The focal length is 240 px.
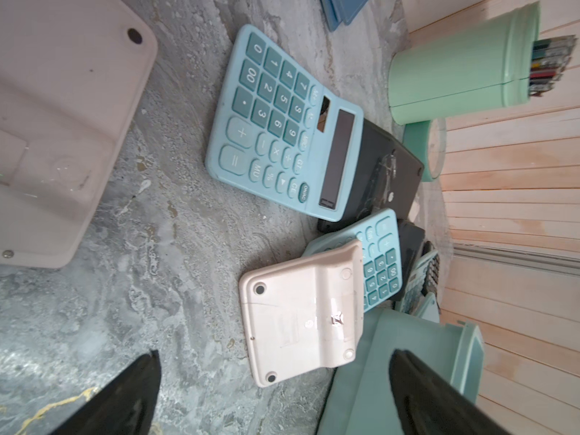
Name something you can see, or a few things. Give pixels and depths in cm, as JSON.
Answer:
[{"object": "blue calculator", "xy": [283, 124], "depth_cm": 21.2}]

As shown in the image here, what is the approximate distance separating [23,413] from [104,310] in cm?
5.8

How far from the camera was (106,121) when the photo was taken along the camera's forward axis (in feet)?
0.394

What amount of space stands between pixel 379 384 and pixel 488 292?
68.9 centimetres

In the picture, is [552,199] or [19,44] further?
[552,199]

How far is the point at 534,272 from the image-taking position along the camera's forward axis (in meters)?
0.756

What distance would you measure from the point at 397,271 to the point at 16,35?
36.2 centimetres

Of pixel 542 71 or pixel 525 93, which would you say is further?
pixel 525 93

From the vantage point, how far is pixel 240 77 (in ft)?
0.608

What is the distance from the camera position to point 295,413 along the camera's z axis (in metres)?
0.297

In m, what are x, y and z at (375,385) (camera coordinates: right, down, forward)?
(0.107, 0.199, 0.311)

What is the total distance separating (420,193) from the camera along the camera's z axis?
54.1cm

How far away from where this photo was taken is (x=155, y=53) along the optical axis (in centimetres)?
14.6

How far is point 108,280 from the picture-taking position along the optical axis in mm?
145

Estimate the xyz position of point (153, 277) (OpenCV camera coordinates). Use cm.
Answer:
(-9.6, 3.9, 16.4)

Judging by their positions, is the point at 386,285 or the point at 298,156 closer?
the point at 298,156

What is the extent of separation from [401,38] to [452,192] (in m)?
0.458

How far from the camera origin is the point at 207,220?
190mm
